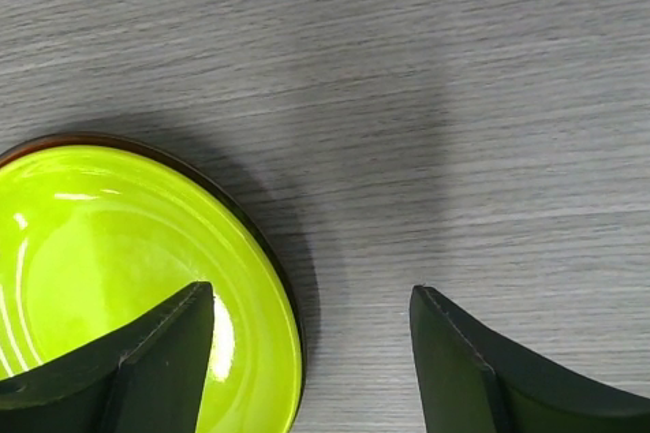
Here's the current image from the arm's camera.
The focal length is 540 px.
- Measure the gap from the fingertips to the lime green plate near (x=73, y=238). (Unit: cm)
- roughly 11.2 centimeters
